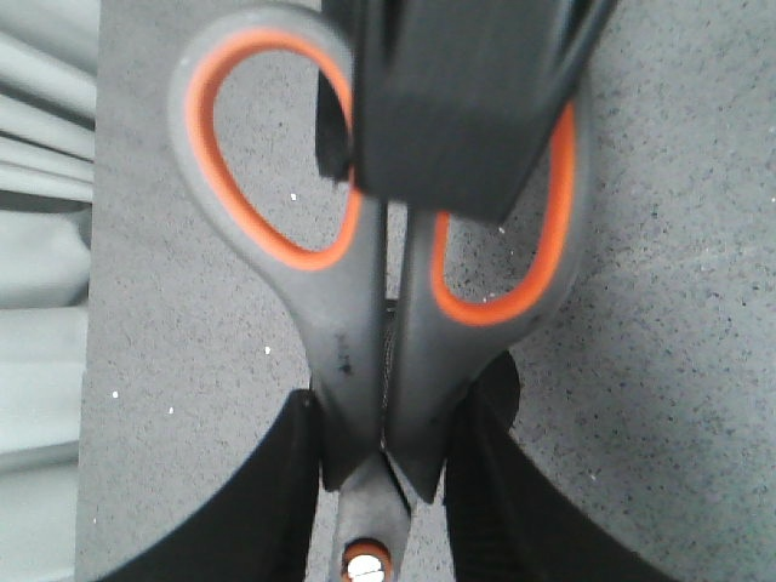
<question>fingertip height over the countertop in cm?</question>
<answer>Around 25.4 cm</answer>
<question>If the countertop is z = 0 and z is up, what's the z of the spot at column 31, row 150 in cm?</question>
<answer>Around 5.6 cm</answer>
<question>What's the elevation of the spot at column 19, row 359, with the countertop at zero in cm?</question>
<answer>Around 6.2 cm</answer>
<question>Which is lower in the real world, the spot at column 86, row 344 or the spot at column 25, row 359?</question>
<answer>The spot at column 86, row 344</answer>
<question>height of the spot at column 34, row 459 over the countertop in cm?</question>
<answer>Around 3.0 cm</answer>
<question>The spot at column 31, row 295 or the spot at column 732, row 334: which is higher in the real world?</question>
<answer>The spot at column 31, row 295</answer>
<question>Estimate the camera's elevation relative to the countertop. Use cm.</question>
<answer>Around 35.8 cm</answer>
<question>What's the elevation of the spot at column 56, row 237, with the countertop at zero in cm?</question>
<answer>Around 1.7 cm</answer>
